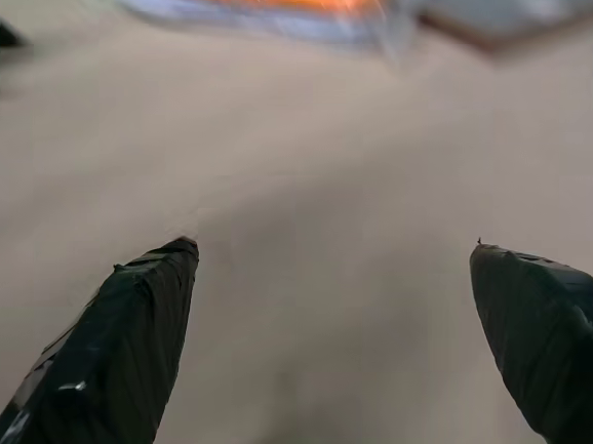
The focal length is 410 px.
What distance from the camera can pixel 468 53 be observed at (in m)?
0.333

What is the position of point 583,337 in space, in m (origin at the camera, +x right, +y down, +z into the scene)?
(0.044, 0.018, 0.062)

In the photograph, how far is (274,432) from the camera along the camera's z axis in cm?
11.0

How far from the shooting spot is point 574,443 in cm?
6.4

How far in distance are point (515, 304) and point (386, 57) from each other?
0.292m

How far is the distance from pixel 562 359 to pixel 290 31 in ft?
1.072

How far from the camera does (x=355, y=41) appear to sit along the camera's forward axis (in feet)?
1.079

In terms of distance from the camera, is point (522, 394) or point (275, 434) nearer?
point (522, 394)

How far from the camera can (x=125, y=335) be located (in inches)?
2.43

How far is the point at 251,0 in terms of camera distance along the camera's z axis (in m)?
0.333

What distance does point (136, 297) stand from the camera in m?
0.067

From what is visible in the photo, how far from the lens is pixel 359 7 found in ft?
1.039

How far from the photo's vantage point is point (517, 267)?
0.081m

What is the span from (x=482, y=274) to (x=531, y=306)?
0.073ft

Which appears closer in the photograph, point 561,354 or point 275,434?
point 561,354

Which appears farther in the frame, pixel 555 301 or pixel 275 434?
pixel 275 434

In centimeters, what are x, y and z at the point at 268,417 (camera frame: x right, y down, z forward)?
(-0.8, 5.5, 11.3)

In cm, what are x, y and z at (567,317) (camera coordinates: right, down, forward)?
(4.4, 1.5, 6.5)

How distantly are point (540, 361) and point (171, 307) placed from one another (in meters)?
0.070
